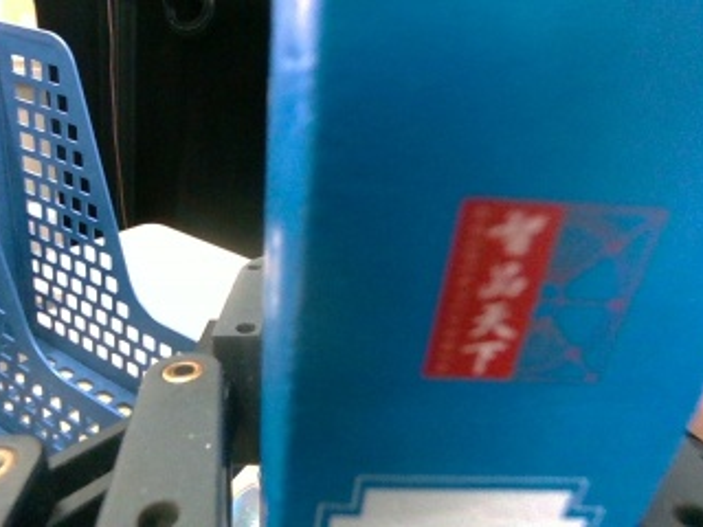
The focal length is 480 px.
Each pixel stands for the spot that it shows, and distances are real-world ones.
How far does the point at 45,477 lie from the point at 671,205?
8.6 cm

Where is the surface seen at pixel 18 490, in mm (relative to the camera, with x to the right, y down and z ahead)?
(-44, 30, 60)

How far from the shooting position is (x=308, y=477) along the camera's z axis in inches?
2.44

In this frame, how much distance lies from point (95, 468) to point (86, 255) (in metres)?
0.321

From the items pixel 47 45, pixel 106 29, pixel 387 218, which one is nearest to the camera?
pixel 387 218

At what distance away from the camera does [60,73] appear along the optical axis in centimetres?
31.1

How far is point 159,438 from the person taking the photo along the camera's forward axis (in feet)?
0.221

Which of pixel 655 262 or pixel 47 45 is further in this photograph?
pixel 47 45

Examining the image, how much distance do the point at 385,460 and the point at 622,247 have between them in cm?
3.7

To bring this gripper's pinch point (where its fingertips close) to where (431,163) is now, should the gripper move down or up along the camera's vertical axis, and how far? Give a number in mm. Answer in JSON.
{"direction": "up", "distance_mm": 17}

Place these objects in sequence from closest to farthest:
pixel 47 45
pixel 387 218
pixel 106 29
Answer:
1. pixel 387 218
2. pixel 47 45
3. pixel 106 29

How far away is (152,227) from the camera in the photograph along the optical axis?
0.689 metres

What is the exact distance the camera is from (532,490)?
6.3 cm

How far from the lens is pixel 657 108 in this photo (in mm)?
46

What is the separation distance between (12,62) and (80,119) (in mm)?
78

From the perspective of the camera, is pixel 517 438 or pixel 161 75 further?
pixel 161 75

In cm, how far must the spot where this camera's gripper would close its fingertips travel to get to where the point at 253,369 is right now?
3.4

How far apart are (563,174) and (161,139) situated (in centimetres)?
175.5

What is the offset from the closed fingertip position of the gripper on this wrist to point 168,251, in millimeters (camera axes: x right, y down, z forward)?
(-252, -24, 520)

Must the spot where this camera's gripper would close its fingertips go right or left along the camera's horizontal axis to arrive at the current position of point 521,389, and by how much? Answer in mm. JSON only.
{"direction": "right", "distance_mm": 19}

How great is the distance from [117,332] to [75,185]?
117 millimetres

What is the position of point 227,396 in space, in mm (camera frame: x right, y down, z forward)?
(-23, 24, 85)

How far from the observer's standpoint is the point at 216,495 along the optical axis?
0.059 m

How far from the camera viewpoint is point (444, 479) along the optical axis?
0.063 m

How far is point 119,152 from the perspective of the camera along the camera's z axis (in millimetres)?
1526

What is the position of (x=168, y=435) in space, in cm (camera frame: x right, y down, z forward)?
(-2.7, 2.5, 6.8)
